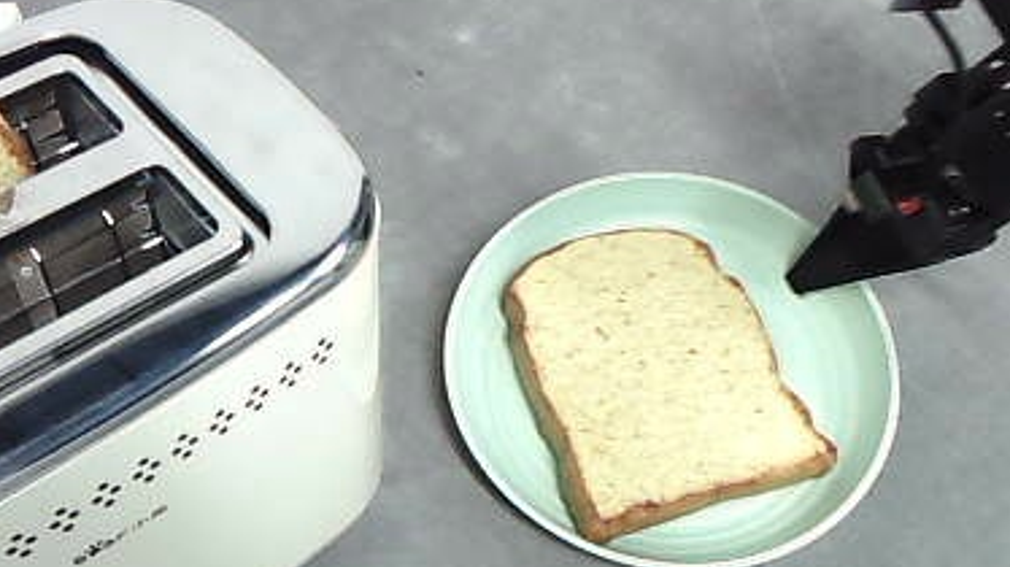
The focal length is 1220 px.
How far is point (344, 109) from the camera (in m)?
0.67
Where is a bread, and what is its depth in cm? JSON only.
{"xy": [671, 414], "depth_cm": 54.4}
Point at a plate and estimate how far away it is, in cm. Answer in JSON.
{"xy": [833, 333], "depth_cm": 59.5}
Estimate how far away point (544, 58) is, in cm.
69.8
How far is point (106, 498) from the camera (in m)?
0.36
